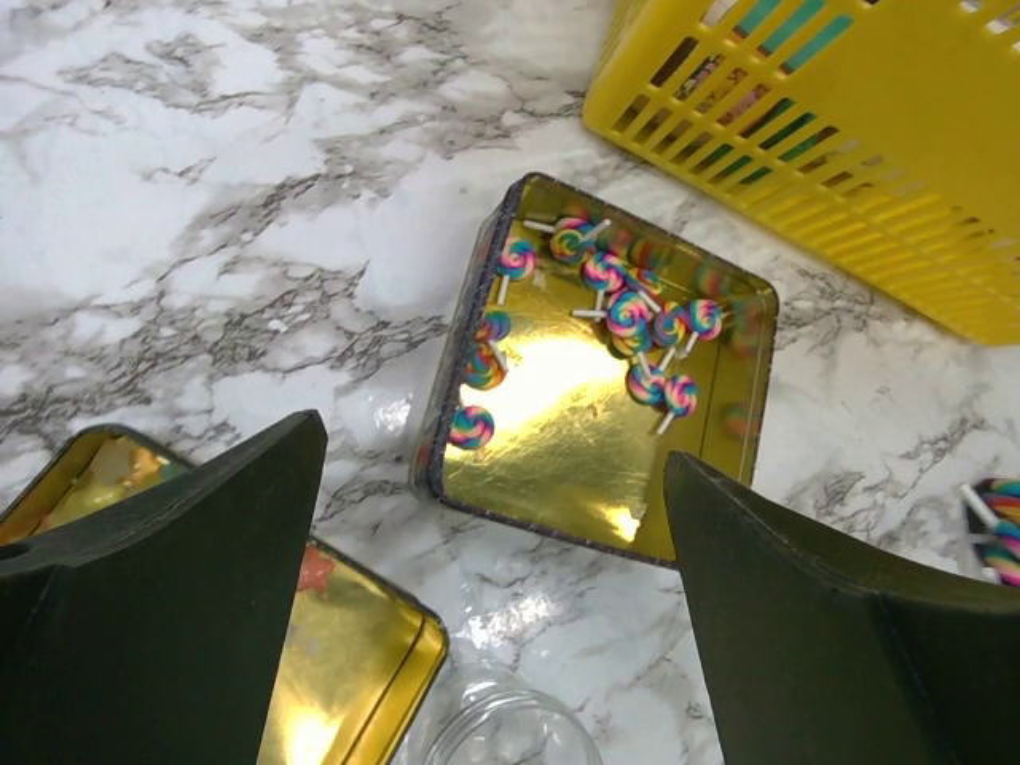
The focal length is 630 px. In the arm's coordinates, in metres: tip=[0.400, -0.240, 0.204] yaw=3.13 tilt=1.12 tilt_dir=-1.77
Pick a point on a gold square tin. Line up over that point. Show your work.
Gold square tin: pixel (568, 469)
Spot straight below the gripper: (369, 497)
Error right in the picture ≈ 0.109 m
Error up in the picture ≈ 0.017 m
Picture right, in the arm's axes = (cos(yaw), sin(yaw)) = (cos(3.13), sin(3.13)) = (-1.000, 0.012)
Picture up, in the arm's axes = (-sin(yaw), cos(yaw)) = (-0.012, -1.000)
Move = error right · picture right + error up · picture up = 0.109 · (-1.000, 0.012) + 0.017 · (-0.012, -1.000) = (-0.109, -0.016) m
Goal = tip + move = (0.400, -0.240) + (-0.109, -0.016) = (0.291, -0.256) m
Length of the move = √((-0.109)² + (-0.016)²) = 0.110 m
Lined up before moving (within 0.02 m)? 0.110 ≥ 0.02, so no
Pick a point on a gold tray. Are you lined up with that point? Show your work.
Gold tray: pixel (362, 654)
Spot straight below the gripper: (369, 497)
Error right in the picture ≈ 0.000 m
Error up in the picture ≈ -0.075 m
Picture right, in the arm's axes = (cos(yaw), sin(yaw)) = (cos(3.13), sin(3.13)) = (-1.000, 0.012)
Picture up, in the arm's axes = (-sin(yaw), cos(yaw)) = (-0.012, -1.000)
Move = error right · picture right + error up · picture up = 0.000 · (-1.000, 0.012) + (-0.075) · (-0.012, -1.000) = (0.001, 0.075) m
Goal = tip + move = (0.400, -0.240) + (0.001, 0.075) = (0.401, -0.165) m
Length of the move = √(0.001² + 0.075²) = 0.075 m
Lined up (within 0.02 m)? 0.075 ≥ 0.02, so no
